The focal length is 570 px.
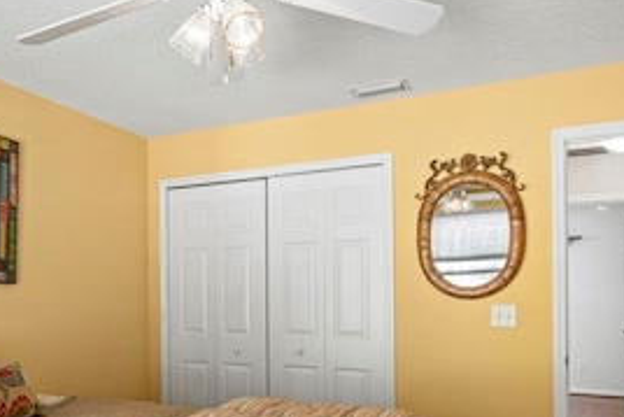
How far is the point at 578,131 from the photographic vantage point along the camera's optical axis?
11.3 feet

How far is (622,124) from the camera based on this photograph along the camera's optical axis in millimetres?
3394

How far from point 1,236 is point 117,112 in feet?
3.89

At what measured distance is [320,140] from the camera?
3.87 meters

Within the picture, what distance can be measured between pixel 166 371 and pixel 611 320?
646 cm

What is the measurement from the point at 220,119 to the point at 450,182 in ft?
4.97

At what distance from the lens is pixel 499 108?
359 centimetres

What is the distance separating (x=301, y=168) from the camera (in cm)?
386

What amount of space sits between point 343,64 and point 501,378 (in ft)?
6.23

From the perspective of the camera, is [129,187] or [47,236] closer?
[47,236]

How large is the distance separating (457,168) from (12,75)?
2514mm

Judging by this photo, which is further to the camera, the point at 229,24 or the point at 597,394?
the point at 597,394

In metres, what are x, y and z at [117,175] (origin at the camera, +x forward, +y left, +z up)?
(3.89, 1.38, 0.22)

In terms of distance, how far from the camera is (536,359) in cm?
328

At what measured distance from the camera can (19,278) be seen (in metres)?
2.93

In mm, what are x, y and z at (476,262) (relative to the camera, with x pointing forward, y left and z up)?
(3459, -865, -340)

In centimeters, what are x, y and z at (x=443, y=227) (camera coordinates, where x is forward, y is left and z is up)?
(354, -70, -15)

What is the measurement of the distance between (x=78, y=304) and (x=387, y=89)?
2244mm

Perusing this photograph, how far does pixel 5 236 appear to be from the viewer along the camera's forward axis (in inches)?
112

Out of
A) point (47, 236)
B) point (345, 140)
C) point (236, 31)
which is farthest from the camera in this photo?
point (345, 140)

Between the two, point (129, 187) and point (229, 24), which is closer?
point (229, 24)

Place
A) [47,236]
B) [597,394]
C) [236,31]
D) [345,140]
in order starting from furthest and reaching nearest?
[597,394] > [345,140] > [47,236] > [236,31]

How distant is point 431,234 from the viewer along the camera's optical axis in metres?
3.55
